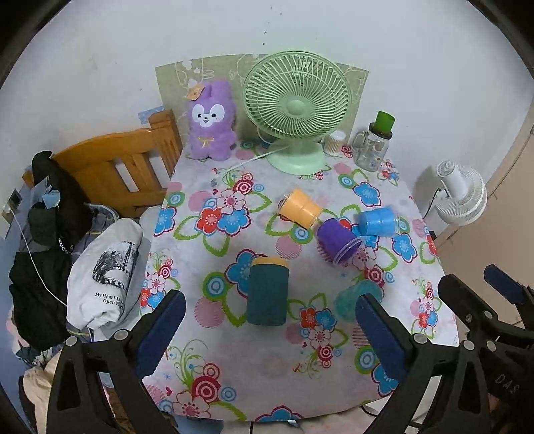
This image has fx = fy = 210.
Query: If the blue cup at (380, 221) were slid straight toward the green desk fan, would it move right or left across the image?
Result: Left
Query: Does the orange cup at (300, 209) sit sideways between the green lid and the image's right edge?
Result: No
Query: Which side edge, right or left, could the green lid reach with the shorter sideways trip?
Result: Right
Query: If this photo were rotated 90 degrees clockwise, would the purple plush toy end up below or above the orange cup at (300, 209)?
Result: Above
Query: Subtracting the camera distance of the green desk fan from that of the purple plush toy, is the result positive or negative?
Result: Positive
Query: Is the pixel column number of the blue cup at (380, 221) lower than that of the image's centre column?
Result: No
